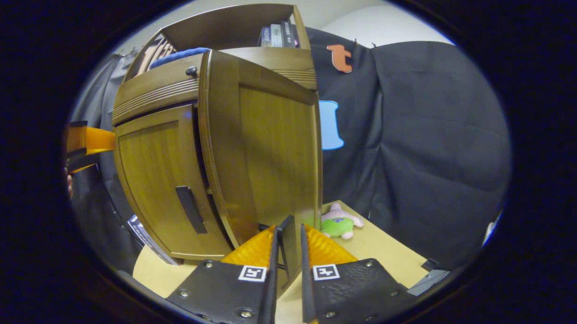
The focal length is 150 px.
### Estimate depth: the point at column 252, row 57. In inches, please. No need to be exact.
10 inches.

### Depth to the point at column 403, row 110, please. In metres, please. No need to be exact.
0.65 metres.

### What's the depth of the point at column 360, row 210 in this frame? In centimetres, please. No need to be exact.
99 centimetres.

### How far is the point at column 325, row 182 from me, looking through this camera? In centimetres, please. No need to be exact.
85 centimetres.

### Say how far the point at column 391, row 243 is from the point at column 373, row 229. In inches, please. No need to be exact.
5 inches.

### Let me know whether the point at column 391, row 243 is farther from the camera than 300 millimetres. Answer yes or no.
Yes.

